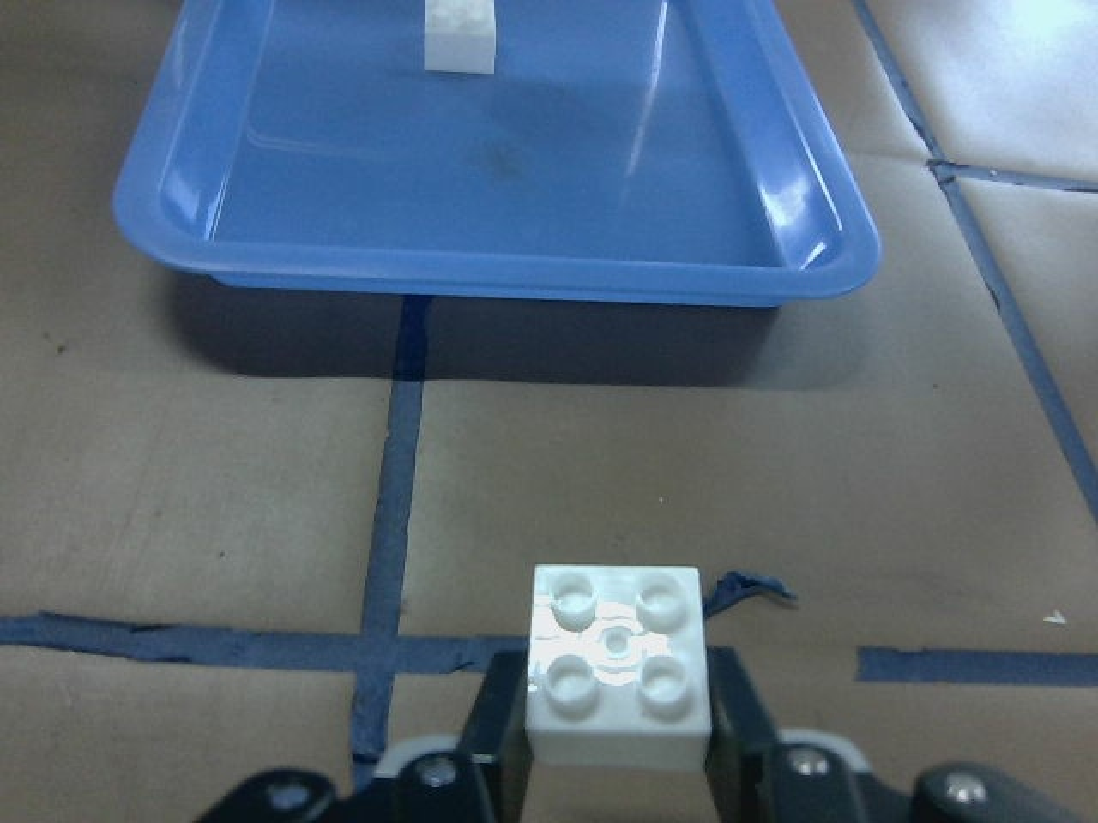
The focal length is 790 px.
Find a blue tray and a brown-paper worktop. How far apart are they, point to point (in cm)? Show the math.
Blue tray: pixel (498, 275), depth ~ 25.4 cm
Brown-paper worktop: pixel (206, 513), depth ~ 22.6 cm
Gap in the image plane ~ 10.9 cm
Depth gap = 25.4 - 22.6 = 2.8 cm
Total distance = sqrt(gap in the image plane**2 + depth gap**2) = sqrt(10.9**2 + 2.8**2) = 11.3 cm
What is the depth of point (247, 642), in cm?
20.6
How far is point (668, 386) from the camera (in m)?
0.276
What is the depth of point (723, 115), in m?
0.382
